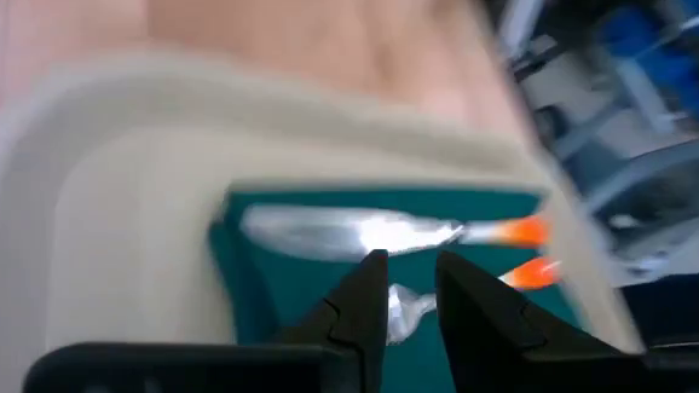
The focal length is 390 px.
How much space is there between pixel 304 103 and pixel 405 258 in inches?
3.58

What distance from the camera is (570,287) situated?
28.0 cm

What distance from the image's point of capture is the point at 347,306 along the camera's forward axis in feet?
0.233

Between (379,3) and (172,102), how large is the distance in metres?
0.209

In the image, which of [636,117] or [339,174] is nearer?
[339,174]

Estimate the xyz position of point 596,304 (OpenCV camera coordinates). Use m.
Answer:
(0.183, 0.080, 0.281)

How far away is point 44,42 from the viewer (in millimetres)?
152

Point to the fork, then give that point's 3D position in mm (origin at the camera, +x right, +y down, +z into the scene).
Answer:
(409, 311), at (28, 54, 183)

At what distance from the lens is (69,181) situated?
0.448 feet

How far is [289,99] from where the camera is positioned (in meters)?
0.185

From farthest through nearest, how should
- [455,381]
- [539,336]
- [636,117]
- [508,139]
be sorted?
[636,117] > [508,139] > [455,381] > [539,336]

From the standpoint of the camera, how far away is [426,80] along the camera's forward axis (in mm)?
302

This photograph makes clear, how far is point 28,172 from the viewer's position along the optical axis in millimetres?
122

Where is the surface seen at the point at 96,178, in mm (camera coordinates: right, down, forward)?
(-90, -6, 142)

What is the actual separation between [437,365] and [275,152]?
0.411 ft

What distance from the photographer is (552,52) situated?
570 mm

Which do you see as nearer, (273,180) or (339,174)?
(273,180)

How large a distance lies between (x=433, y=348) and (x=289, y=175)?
106 millimetres
